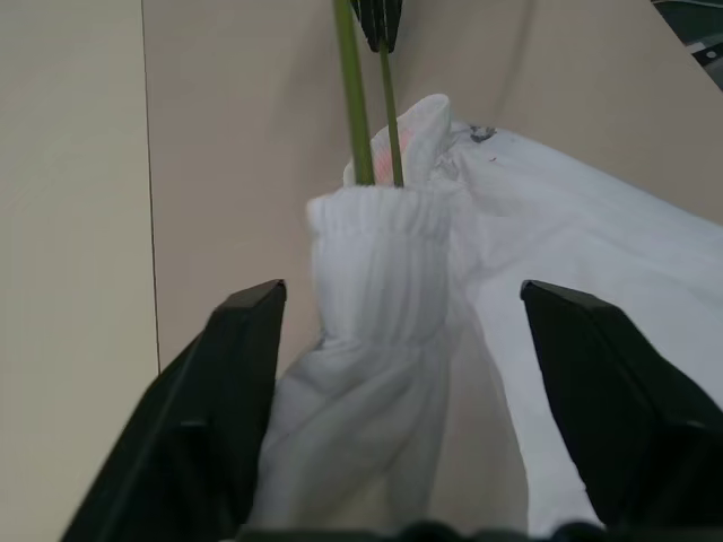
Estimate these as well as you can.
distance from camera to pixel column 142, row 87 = 370 millimetres
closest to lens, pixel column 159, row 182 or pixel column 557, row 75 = pixel column 557, row 75
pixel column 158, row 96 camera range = 362 millimetres
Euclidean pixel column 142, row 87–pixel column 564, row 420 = 407 millimetres
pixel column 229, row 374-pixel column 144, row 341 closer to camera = pixel column 229, row 374
